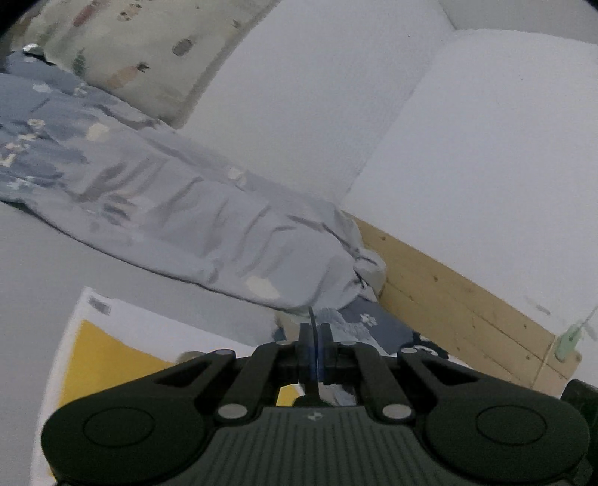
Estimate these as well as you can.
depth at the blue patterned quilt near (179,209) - 0.701 meters
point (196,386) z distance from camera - 0.069 meters
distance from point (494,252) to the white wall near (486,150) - 0.534 meters
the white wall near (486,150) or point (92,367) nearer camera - Point (92,367)
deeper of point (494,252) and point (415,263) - Point (415,263)
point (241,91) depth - 1.088 meters
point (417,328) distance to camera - 1.017 meters
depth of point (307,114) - 1.306 meters
